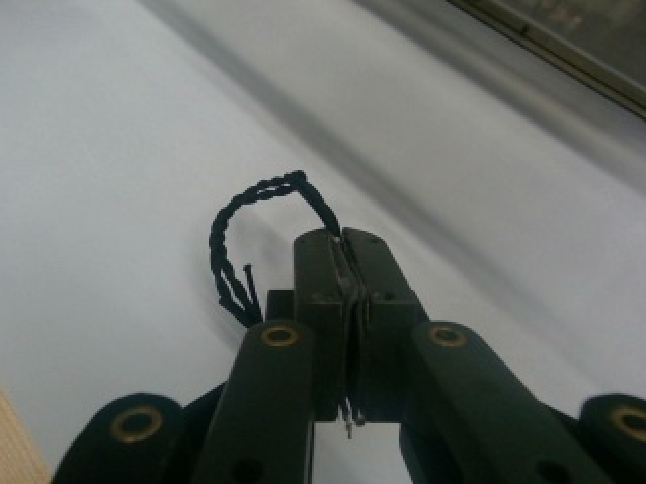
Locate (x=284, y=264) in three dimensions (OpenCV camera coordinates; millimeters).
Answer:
(-14, 8, 153)

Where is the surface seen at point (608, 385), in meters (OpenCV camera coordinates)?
(0.088, 0.044, 0.140)

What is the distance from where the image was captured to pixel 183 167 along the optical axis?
0.168 m

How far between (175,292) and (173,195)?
0.126 feet

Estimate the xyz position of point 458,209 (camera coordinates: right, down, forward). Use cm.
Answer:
(4.9, -1.2, 16.3)

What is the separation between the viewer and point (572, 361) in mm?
142

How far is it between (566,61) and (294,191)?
12.4cm

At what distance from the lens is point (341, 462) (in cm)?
13.0

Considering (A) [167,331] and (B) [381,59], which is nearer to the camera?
(A) [167,331]

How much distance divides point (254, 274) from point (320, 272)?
0.066 meters

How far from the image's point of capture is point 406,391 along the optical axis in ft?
0.249

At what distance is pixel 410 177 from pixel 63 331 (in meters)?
0.134

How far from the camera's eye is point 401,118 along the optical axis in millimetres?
178

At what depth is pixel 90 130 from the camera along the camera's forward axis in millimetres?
175

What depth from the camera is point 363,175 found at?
168 mm

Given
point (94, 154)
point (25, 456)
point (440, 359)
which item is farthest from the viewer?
point (94, 154)

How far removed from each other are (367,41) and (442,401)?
173 millimetres

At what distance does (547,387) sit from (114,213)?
0.521 feet

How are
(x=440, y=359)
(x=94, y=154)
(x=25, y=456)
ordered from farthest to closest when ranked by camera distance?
(x=94, y=154) > (x=25, y=456) > (x=440, y=359)

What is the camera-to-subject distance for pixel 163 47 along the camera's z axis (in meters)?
0.192

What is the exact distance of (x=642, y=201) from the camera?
16.4 cm

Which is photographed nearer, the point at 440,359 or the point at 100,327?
the point at 440,359

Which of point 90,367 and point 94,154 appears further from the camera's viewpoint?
point 94,154
